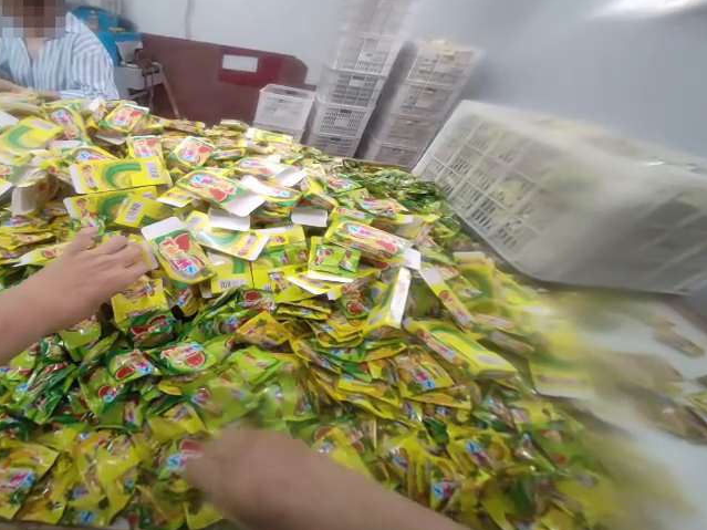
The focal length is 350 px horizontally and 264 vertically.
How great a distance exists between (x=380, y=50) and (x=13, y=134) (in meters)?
2.551

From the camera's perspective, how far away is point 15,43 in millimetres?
777

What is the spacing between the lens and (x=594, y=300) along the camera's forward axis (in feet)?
2.973

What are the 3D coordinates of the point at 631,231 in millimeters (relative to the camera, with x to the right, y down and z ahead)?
(464, -91, 749)

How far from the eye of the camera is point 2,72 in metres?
0.868

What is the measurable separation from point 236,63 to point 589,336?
3330mm

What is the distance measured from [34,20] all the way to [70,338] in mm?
1172

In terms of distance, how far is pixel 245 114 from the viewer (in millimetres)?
3309

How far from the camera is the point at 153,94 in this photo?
2.731 metres

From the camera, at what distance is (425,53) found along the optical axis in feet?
7.461

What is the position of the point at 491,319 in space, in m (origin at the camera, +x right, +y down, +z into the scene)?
(0.170, 0.089, 0.557)

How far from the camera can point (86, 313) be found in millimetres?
294

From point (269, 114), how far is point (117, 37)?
1522 mm

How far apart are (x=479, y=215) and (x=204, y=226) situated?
69.9 centimetres

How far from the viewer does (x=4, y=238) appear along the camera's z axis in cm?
37.3

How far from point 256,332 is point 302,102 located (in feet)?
9.221

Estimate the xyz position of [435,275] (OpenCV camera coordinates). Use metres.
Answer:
(0.102, 0.014, 0.533)

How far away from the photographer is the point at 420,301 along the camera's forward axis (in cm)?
52.1

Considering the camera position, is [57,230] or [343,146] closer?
[57,230]

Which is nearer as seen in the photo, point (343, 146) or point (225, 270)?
point (225, 270)
